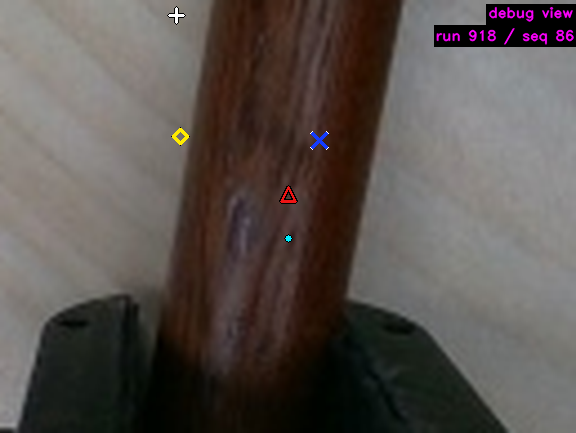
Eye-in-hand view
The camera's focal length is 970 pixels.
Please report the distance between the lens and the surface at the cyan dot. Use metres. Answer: About 0.080 m.
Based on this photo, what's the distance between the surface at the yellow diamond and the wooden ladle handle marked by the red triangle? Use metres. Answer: My estimate is 0.032 m.
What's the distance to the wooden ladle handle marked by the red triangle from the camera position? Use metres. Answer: About 0.080 m from the camera.
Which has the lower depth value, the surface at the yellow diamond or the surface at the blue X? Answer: The surface at the blue X, it seems.
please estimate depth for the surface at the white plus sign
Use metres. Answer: The depth is 0.108 m.
